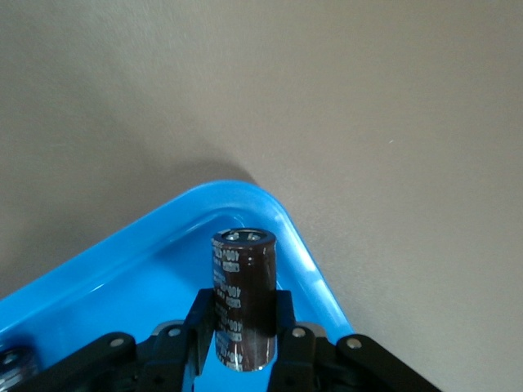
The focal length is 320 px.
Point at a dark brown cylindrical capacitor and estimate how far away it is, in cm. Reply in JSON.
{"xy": [243, 298], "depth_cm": 13.1}
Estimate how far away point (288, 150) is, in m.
0.183
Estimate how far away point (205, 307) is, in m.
0.142
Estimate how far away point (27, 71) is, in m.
0.155
